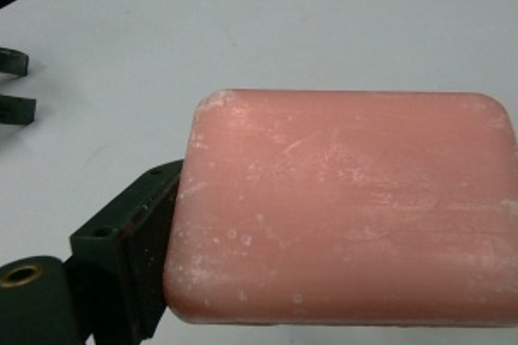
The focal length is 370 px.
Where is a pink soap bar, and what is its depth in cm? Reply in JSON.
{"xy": [358, 219], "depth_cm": 7.1}
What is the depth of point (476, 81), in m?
0.272
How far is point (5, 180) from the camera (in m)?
0.280
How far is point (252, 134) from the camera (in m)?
0.080
